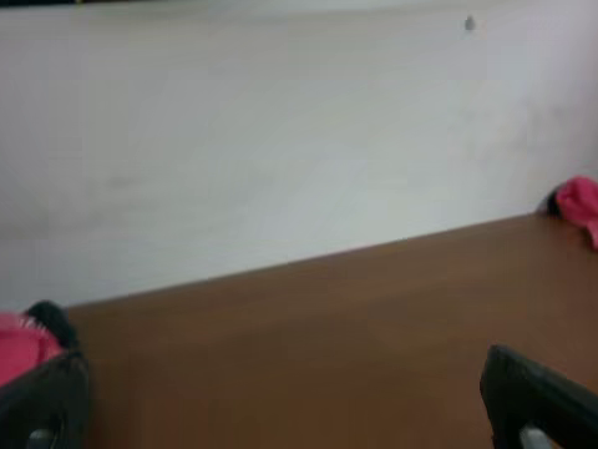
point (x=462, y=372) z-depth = 405 millimetres.
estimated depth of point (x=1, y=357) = 326 millimetres.
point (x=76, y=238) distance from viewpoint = 540 millimetres.
